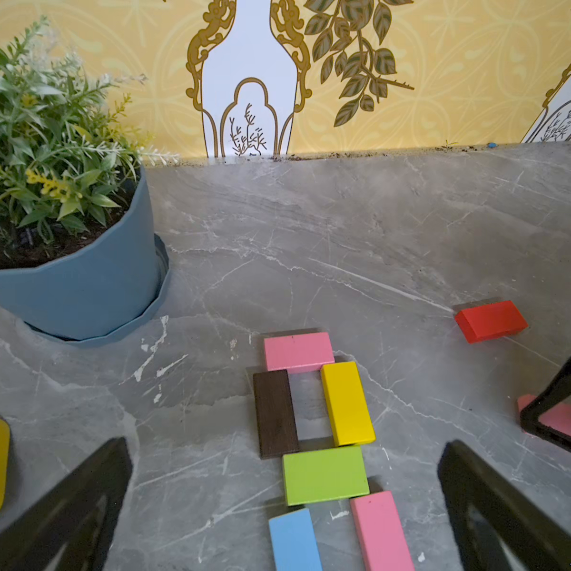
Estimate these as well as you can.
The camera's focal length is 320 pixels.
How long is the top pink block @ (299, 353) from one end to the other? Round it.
6 cm

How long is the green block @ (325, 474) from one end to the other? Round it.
6 cm

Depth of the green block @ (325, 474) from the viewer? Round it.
23 cm

